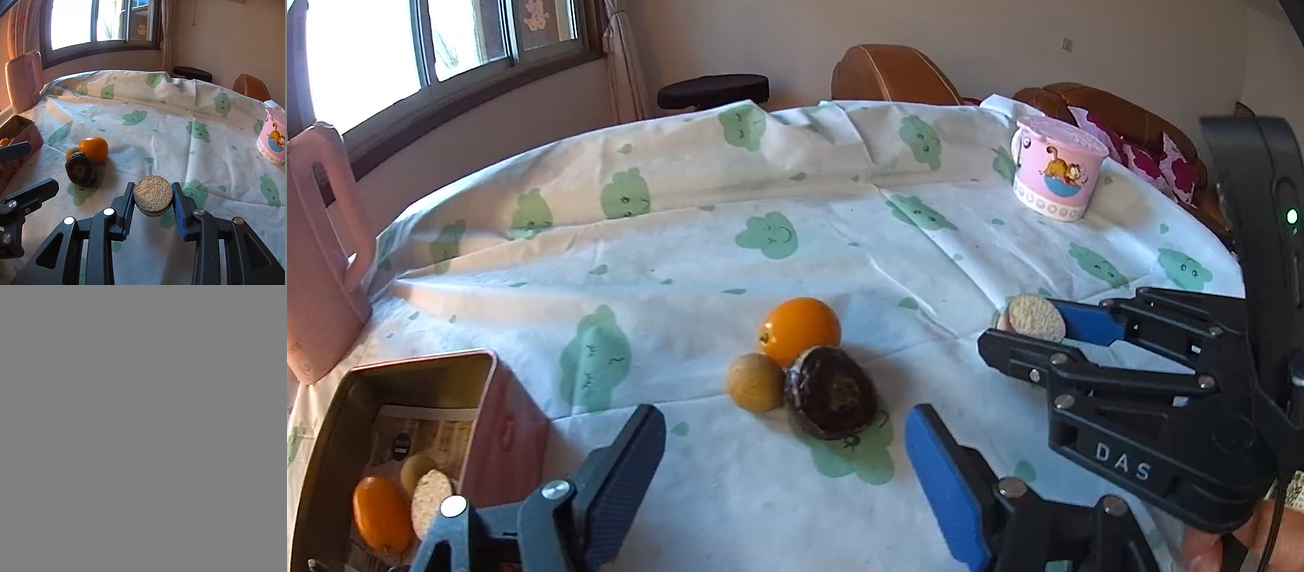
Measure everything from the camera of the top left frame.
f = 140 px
(1) How far would I have to move to get from the table located at (173, 123) to the point at (119, 210) in a straight line?
Solution: around 7.9 inches
(2) Is the table located at (173, 123) or is the point at (80, 201) the farther one from the camera?
Solution: the table located at (173, 123)
(3) How far is it from the point at (247, 212) over to the brown chair located at (252, 88)?
Solution: around 47.1 inches
(4) depth of the brown chair located at (252, 88)
Solution: around 31.4 inches
